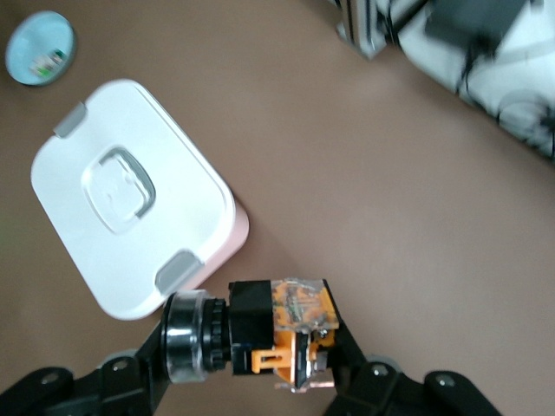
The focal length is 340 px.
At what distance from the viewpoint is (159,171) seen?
1.520 ft

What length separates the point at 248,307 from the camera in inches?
4.99

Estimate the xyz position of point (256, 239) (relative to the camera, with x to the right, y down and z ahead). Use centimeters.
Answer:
(-4.0, 5.1, 57.1)

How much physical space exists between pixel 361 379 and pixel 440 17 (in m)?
0.519

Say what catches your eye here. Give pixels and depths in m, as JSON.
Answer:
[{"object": "orange switch", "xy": [282, 333], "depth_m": 0.123}]

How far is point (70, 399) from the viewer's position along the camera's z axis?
95mm

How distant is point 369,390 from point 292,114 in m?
0.545

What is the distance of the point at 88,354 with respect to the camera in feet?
2.009

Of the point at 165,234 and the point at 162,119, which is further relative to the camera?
the point at 162,119

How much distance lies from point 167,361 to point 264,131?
0.526 m

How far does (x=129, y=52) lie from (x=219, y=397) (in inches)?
28.10

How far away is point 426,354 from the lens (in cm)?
47.3

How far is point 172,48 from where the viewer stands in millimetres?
699

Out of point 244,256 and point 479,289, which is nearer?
point 479,289

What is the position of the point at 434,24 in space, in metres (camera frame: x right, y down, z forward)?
(0.222, -0.267, 0.479)

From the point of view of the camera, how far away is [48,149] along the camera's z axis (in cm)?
52.8

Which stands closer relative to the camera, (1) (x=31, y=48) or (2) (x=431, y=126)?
(2) (x=431, y=126)

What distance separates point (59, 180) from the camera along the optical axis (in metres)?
0.510
